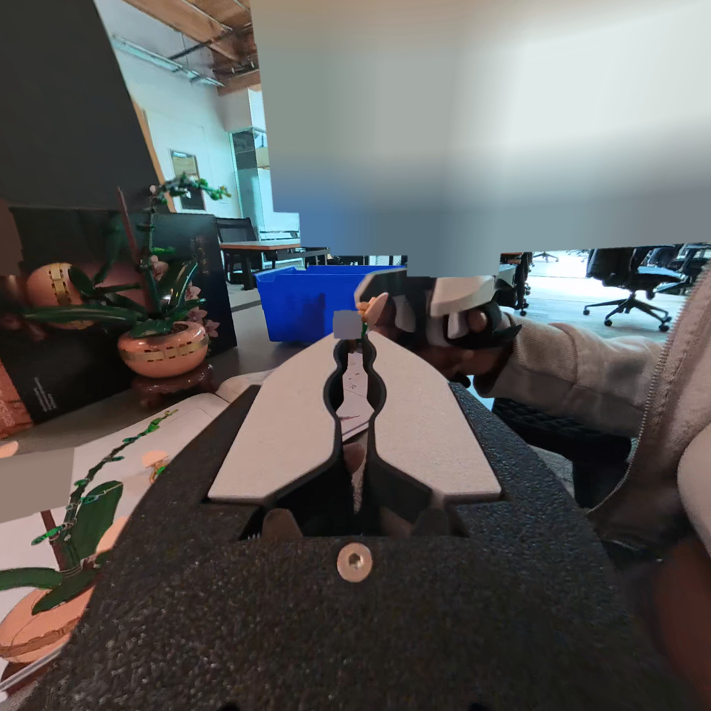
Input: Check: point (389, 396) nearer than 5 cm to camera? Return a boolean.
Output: False
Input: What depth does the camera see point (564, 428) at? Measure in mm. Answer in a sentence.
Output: From the viewpoint of this photo, point (564, 428) is 330 mm away.
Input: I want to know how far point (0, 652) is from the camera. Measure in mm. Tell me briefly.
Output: The range from the camera to point (0, 652) is 127 mm.
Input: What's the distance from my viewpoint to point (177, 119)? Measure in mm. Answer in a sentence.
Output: The estimated depth of point (177, 119) from the camera is 4309 mm.
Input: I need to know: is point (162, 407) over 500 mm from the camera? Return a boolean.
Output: False
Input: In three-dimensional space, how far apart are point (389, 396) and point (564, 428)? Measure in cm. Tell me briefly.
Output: Going straight from point (389, 396) to point (564, 428) covers 33.3 cm.
